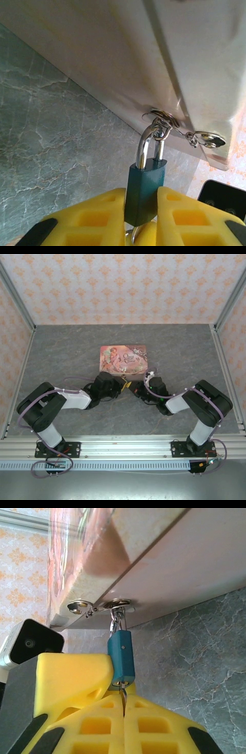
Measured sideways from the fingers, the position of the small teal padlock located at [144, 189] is 0.002 m to the right.
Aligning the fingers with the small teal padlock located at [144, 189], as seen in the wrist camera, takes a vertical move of 0.011 m up.
